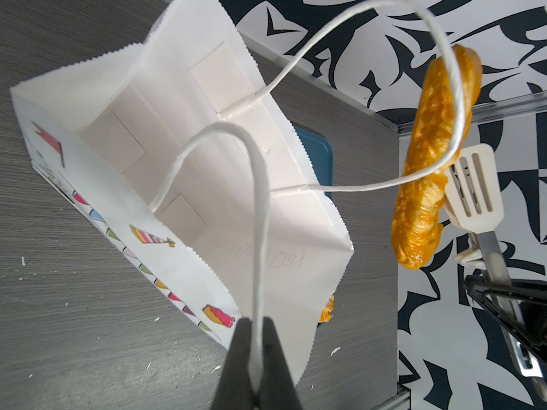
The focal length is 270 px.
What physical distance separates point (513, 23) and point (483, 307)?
18.58 inches

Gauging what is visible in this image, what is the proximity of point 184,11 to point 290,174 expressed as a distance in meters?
0.125

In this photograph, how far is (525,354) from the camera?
0.308 metres

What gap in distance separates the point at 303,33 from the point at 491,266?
0.463 m

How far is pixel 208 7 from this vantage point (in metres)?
0.149

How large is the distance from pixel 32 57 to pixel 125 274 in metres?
0.277

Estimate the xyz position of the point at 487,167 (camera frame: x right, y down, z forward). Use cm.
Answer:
(21.8, -3.7, 29.4)

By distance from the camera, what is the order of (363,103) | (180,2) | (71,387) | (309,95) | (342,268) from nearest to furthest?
(180,2)
(342,268)
(71,387)
(309,95)
(363,103)

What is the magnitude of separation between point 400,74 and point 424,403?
83.3 cm

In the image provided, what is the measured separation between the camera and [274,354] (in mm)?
78

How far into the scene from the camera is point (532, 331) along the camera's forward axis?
0.972 ft

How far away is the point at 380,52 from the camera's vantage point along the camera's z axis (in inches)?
22.45

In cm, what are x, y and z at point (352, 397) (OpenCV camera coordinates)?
(18.1, 41.9, 68.4)

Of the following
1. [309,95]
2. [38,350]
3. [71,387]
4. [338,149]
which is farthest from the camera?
[338,149]

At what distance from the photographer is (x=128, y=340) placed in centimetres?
36.2

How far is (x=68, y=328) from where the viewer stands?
317 mm

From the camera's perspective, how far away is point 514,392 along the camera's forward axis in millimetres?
697

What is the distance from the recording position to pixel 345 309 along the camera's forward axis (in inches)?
26.46

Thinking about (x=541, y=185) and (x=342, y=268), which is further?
(x=541, y=185)

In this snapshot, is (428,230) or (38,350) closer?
(428,230)

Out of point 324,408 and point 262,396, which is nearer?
point 262,396

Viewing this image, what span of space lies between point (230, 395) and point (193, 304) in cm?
11.8

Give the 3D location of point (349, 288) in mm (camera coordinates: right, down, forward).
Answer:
(180, 186, 686)
